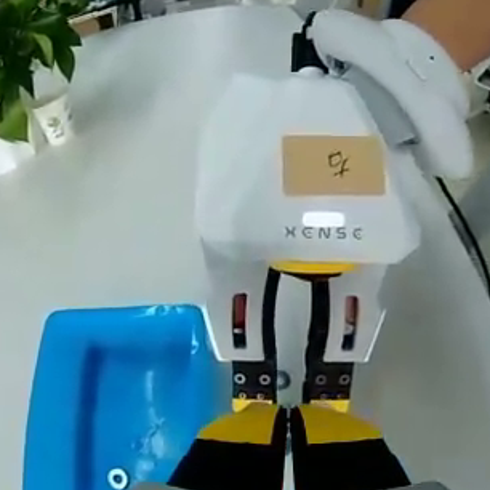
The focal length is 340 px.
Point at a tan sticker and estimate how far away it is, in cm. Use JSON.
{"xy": [321, 164], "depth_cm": 7.8}
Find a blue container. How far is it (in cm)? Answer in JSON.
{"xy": [128, 386], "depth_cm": 21.8}
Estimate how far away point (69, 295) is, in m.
0.270
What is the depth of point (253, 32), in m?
0.836
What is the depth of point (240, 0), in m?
3.605
